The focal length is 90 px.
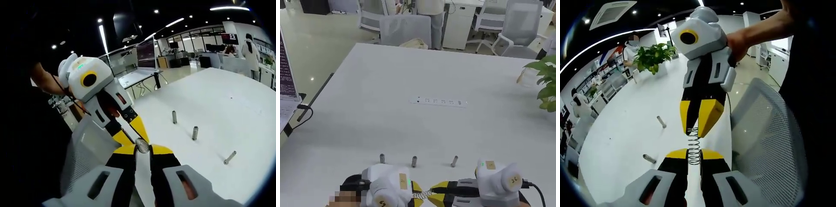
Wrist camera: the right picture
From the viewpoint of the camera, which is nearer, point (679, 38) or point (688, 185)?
point (679, 38)

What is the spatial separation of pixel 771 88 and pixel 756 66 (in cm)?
342.8

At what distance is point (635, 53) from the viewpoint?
1.020 metres

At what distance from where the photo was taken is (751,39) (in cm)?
13.7

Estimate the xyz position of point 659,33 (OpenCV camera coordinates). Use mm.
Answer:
(-733, -1513, 1306)

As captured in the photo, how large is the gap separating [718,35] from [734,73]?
58mm

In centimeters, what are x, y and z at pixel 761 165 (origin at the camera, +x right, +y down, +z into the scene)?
(17.7, 15.7, 15.9)

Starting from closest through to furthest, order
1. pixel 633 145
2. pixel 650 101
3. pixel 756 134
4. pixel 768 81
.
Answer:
pixel 756 134
pixel 633 145
pixel 650 101
pixel 768 81

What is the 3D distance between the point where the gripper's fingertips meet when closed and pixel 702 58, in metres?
0.142

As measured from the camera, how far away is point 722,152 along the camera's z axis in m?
0.232

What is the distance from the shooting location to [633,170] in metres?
0.205

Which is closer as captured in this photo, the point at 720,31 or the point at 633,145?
the point at 720,31

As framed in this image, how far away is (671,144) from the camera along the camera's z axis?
276 mm

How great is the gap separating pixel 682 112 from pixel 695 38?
0.358 feet

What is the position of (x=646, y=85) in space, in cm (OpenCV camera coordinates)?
(-41.8, -18.3, 68.2)

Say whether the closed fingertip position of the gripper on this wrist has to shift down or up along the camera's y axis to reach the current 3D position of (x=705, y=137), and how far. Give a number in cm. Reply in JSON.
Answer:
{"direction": "down", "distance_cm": 3.6}

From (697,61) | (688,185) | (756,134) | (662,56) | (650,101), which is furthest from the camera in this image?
(662,56)

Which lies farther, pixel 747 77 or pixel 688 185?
pixel 747 77

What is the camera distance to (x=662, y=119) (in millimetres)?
365

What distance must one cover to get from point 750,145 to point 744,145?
0.023m

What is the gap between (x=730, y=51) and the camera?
10.8 cm

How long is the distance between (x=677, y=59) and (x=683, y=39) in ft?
4.134

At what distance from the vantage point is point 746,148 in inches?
9.22

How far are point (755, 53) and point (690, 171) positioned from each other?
495.4 cm

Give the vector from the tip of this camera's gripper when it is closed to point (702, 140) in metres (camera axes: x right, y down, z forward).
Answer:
(0.017, 0.045, 0.156)

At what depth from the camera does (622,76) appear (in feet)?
5.379

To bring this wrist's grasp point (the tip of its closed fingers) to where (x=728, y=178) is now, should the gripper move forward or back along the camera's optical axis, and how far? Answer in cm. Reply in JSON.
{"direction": "back", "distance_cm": 6.6}
